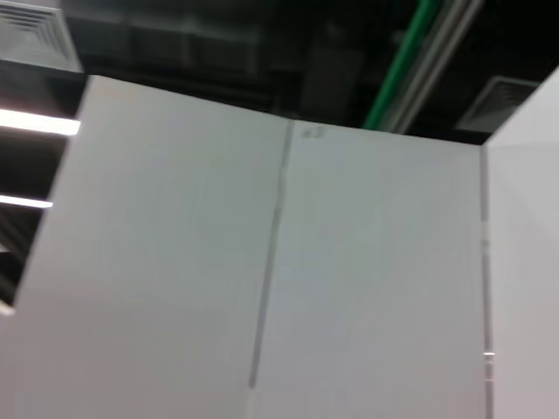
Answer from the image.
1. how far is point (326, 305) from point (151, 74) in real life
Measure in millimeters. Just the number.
2142
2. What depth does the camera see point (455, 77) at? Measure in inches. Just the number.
99
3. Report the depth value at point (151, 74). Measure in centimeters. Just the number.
270
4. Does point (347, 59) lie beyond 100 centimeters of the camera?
Yes.
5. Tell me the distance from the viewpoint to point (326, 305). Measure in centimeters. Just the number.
88
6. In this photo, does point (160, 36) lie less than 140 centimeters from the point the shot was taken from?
No.
